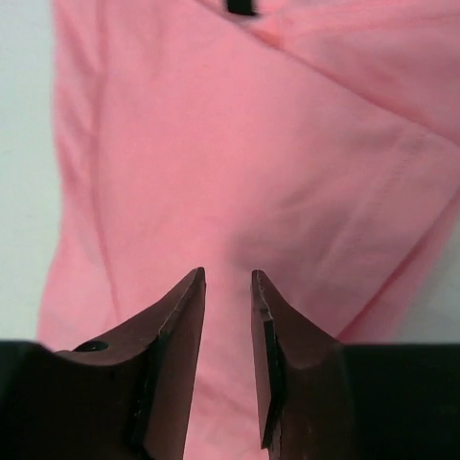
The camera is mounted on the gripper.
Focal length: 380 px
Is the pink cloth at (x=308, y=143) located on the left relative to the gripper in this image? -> No
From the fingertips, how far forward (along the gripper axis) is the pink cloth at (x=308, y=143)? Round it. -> 4 centimetres
